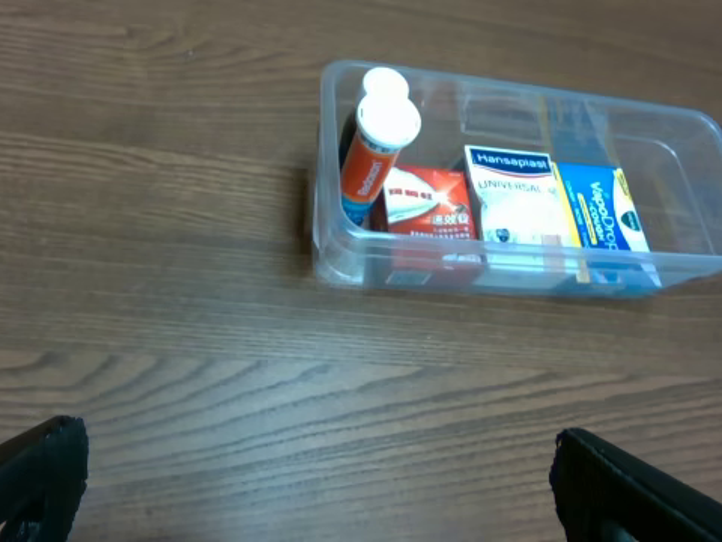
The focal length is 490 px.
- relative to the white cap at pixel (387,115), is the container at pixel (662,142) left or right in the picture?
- Right
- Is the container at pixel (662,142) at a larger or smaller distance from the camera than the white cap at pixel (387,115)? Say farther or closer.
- Farther
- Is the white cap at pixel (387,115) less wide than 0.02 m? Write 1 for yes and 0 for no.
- 0
